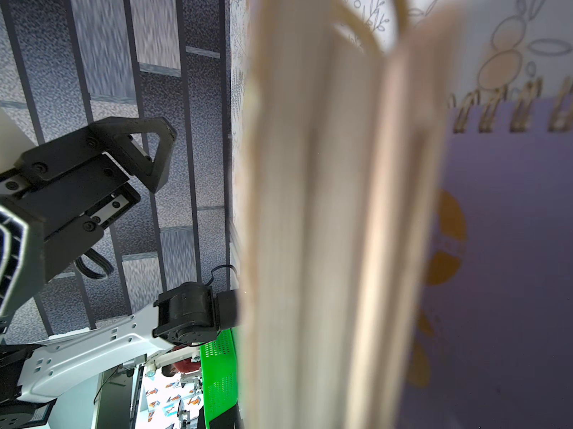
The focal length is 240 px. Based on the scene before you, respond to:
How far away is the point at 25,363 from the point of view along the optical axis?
381 mm

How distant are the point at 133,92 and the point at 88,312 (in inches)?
21.70

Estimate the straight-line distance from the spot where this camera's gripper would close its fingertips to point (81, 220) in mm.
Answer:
189

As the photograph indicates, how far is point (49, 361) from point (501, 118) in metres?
0.562

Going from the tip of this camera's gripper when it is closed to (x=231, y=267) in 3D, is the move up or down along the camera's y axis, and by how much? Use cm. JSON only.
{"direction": "down", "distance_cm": 10.7}

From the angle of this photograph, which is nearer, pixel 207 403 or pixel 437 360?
pixel 437 360

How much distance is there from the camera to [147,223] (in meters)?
0.669

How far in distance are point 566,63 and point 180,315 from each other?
17.54 inches

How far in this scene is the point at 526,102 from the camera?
0.219 ft

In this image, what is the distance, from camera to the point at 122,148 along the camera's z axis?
21.5cm

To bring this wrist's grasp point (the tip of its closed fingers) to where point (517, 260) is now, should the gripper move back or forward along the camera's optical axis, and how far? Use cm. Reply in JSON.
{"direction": "back", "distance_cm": 2.3}

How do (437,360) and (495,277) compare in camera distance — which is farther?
(437,360)

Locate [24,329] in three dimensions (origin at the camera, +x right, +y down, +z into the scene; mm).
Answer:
(-646, 267, 664)

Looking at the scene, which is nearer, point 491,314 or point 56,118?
point 491,314

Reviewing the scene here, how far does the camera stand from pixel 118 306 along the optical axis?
2.364ft

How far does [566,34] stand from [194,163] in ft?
2.219

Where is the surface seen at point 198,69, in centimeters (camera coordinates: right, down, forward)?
(-20.1, -31.5, 58.5)

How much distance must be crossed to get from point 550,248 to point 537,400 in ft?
0.153

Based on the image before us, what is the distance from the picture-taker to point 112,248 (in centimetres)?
66.4

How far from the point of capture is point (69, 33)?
0.507 meters

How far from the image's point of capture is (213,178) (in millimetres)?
682

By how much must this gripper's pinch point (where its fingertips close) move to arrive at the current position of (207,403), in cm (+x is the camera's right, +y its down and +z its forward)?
(-23.1, 44.8, 60.7)

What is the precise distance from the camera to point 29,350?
39.0 centimetres

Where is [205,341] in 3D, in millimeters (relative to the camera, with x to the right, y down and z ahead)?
(-133, 200, 417)

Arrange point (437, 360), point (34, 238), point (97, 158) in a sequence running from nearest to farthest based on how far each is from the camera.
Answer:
point (437, 360) < point (34, 238) < point (97, 158)

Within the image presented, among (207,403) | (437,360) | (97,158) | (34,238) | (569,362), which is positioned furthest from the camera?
(207,403)

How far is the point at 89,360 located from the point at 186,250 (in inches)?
14.34
